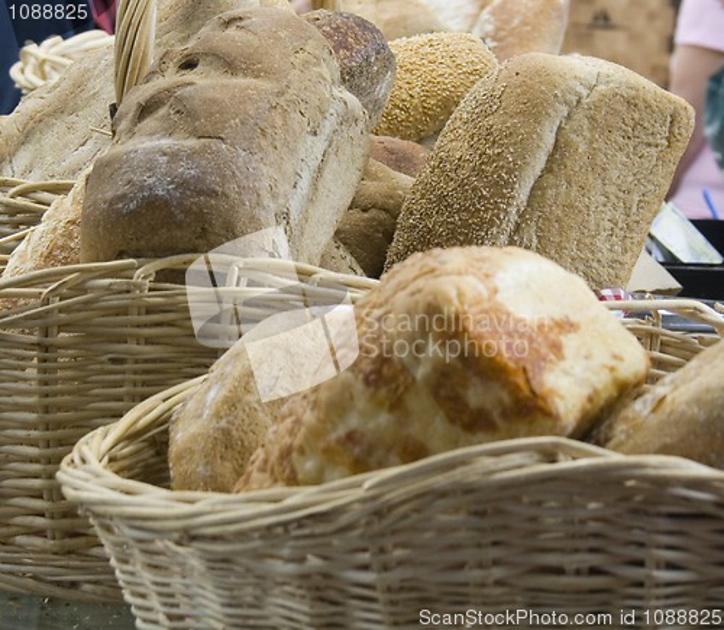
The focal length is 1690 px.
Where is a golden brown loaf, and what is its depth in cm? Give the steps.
Location: (456, 367)
Edges: (236, 488), (607, 312)
Span in the image = √((607 − 236)² + (488 − 312)²) = 411 px
True span ≈ 21.0 cm
Distance = focal length × true span ÷ span in the image = 1690 × 21.0 ÷ 411 = 86.4 cm
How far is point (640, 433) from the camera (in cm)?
87.1
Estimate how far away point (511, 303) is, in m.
0.866
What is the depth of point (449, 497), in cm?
81.3
